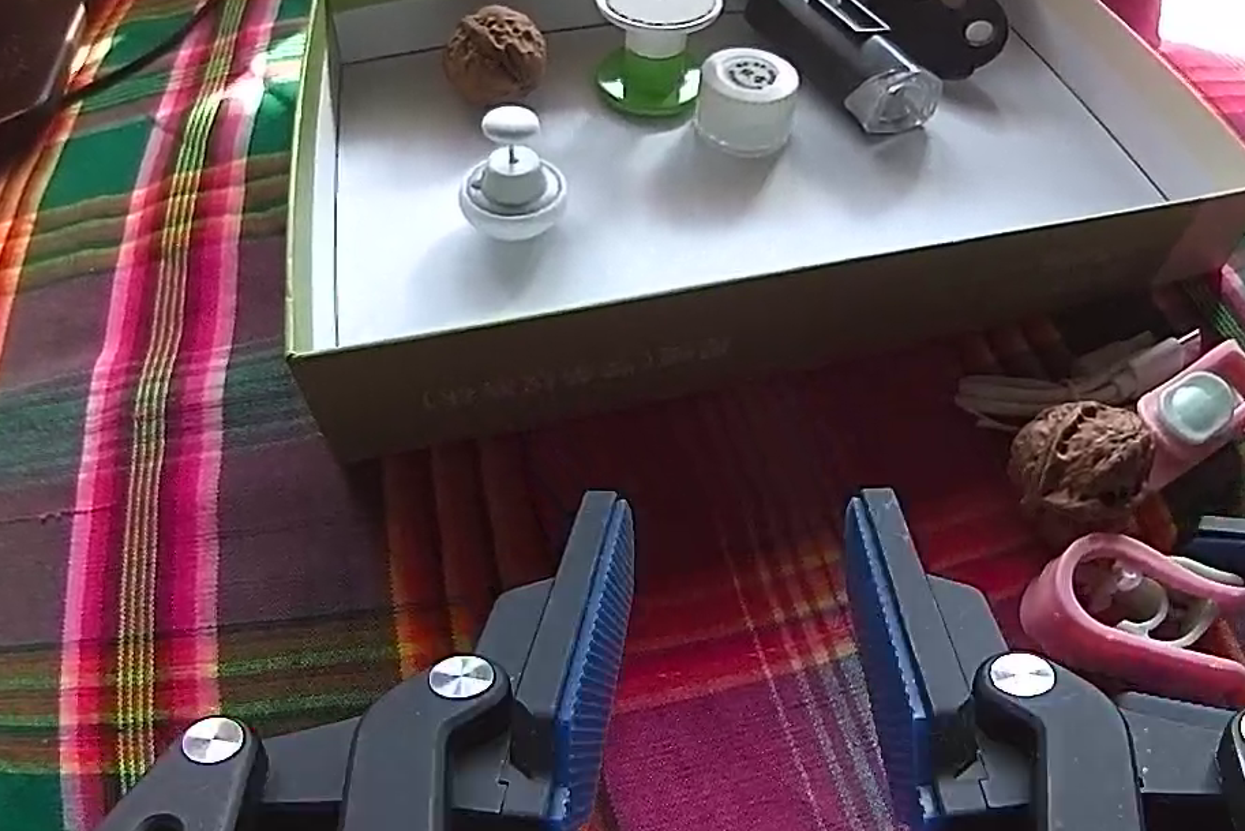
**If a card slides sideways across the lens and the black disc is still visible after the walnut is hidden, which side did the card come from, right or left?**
left

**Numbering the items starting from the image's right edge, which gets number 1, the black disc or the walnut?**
the black disc

